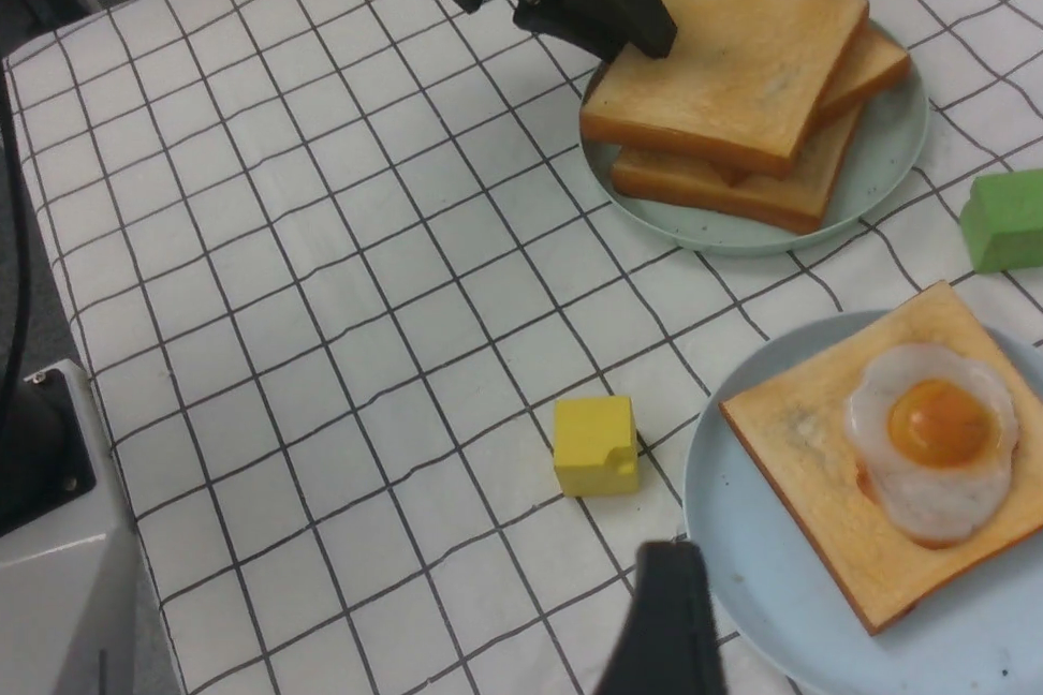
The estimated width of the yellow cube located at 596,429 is 0.037 m.
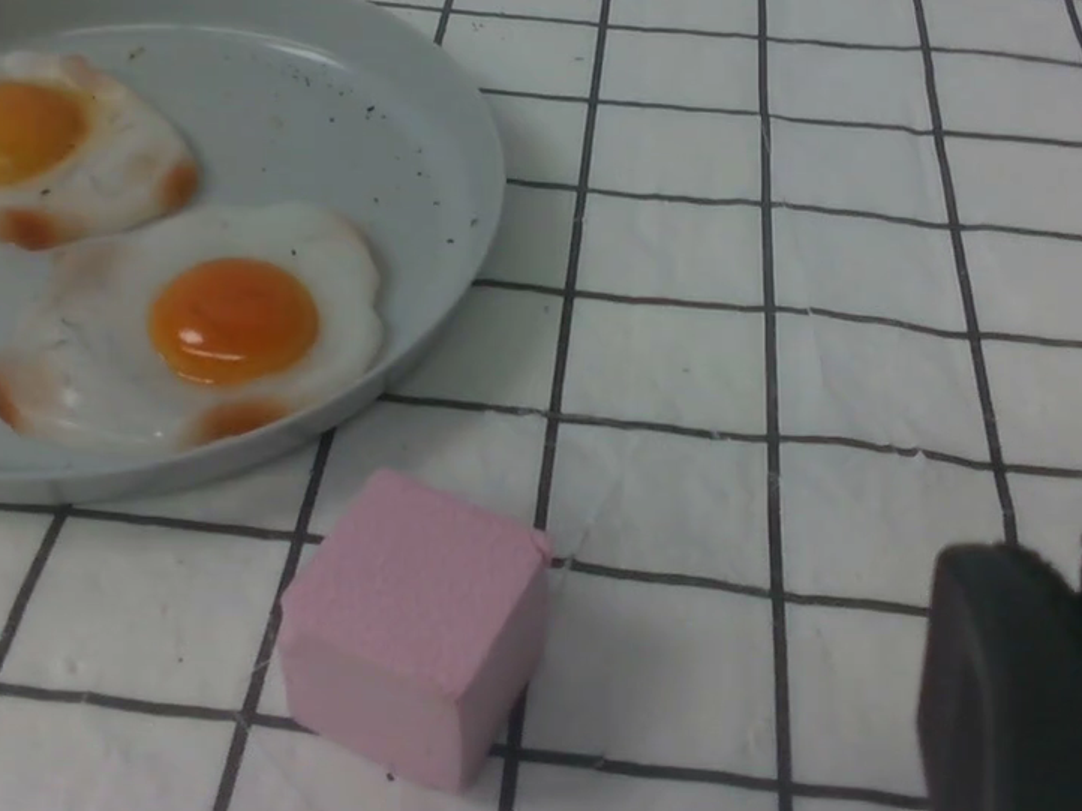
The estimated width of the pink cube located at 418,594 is 0.045 m.
